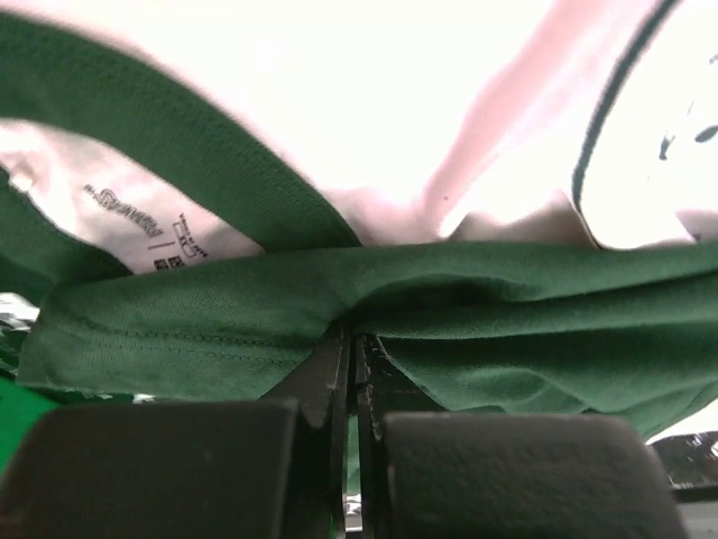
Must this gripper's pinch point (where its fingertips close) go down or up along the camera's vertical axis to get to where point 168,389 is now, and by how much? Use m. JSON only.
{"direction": "down", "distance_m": 0.024}

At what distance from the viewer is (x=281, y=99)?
95mm

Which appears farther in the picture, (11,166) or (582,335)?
(582,335)

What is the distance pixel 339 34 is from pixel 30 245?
0.370 feet

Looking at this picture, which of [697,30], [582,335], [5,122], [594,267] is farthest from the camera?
[582,335]

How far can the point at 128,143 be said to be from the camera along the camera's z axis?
10.4cm

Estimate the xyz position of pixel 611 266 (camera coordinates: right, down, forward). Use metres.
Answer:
(0.070, -0.002, 0.122)

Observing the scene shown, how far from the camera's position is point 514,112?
0.093 m

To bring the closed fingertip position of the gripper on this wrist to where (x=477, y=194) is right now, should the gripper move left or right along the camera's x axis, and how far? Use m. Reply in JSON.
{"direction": "right", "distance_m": 0.031}

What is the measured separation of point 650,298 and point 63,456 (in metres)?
0.146

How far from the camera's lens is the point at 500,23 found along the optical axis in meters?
0.082

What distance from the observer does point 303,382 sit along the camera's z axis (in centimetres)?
8.9

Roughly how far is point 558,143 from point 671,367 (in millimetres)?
100

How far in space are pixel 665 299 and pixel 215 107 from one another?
0.440 ft

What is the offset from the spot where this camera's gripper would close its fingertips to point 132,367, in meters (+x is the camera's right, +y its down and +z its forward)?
(-0.078, 0.014, 0.003)

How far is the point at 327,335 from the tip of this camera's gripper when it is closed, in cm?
2.7

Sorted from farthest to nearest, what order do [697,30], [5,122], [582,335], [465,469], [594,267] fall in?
1. [582,335]
2. [594,267]
3. [5,122]
4. [697,30]
5. [465,469]

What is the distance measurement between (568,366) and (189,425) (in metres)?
0.140

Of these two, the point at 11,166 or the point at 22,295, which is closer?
the point at 11,166

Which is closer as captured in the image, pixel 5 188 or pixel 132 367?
pixel 5 188

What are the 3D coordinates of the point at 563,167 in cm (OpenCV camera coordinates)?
(4.9, -2.5, 10.4)

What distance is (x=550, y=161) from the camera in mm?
103

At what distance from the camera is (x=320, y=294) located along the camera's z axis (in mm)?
123

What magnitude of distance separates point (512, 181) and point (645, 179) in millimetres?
32

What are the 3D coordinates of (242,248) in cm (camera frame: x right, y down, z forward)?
(-3.4, -0.7, 12.7)

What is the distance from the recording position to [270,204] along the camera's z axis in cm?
11.5

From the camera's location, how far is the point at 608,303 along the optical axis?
5.15 inches
